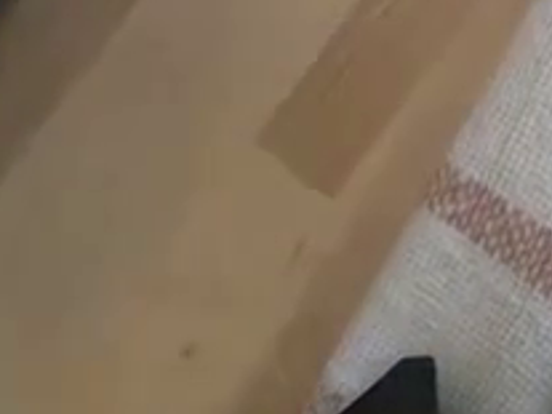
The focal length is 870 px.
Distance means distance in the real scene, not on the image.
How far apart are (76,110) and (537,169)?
6.5 centimetres

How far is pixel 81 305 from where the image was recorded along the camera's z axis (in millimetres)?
125

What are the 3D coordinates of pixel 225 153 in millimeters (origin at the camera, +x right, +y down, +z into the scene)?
(-6, -7, 119)

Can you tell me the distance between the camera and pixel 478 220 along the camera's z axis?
0.340 feet

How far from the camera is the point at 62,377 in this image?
0.12 m

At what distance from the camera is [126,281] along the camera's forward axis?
122 mm

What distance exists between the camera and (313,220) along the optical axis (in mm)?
113

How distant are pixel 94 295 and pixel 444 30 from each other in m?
0.06

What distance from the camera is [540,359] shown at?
100 mm

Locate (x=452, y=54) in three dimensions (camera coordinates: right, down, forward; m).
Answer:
(0.023, -0.019, 0.109)

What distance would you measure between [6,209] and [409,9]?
64 mm

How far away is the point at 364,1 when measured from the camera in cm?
11.4

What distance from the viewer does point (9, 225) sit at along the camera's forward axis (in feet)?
0.43

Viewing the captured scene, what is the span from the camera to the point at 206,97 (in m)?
0.12

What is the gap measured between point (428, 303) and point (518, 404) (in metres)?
0.02

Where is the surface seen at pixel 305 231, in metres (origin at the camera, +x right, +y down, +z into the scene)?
(0.004, 0.003, 0.114)
